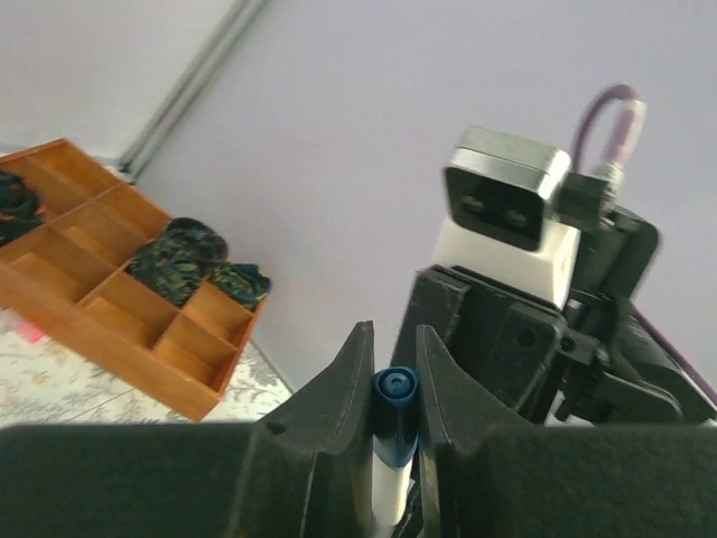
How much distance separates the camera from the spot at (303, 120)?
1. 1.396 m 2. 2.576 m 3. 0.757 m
3
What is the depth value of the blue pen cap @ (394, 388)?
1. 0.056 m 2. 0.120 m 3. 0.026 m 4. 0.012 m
2
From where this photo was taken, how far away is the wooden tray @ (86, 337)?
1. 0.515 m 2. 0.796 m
1
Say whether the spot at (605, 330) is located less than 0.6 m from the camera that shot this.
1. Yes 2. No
1
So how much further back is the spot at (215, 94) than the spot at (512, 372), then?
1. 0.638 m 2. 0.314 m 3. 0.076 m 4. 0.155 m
1
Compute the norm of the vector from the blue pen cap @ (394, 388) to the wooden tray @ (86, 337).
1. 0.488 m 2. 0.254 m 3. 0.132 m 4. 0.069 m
1
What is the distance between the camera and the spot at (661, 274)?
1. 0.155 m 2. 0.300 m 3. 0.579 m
3
